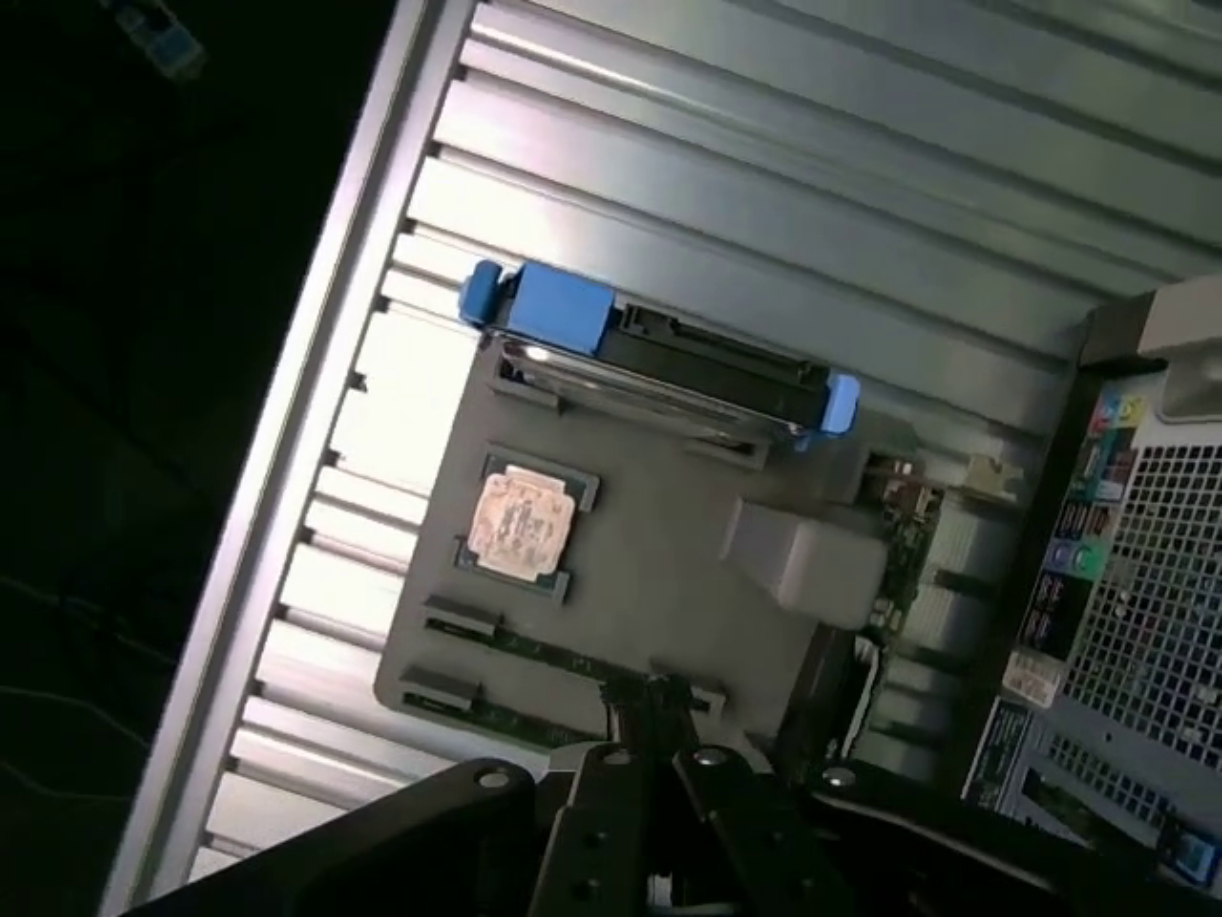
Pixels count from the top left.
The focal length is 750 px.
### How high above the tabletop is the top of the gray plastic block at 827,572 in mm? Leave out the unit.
146

